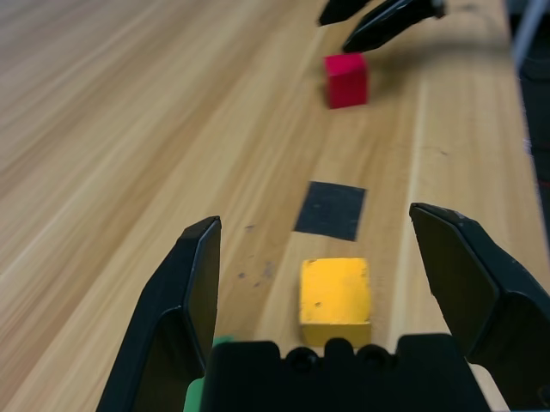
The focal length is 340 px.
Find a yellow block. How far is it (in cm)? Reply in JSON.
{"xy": [335, 289], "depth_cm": 19.7}
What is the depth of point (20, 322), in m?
0.246
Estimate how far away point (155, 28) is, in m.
0.552
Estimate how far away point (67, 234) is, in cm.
29.5
